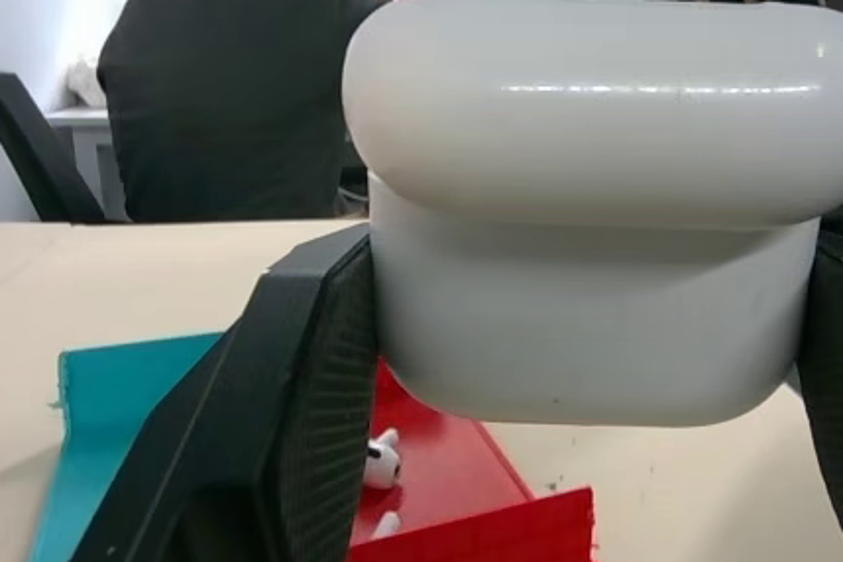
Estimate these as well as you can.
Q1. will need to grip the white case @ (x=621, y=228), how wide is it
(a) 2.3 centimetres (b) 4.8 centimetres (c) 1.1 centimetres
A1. b

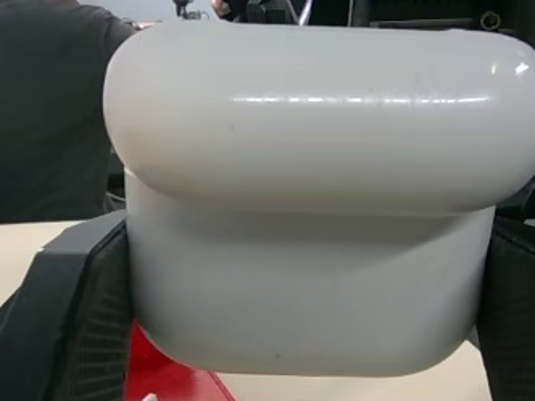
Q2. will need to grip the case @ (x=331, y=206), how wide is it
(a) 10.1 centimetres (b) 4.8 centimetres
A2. b

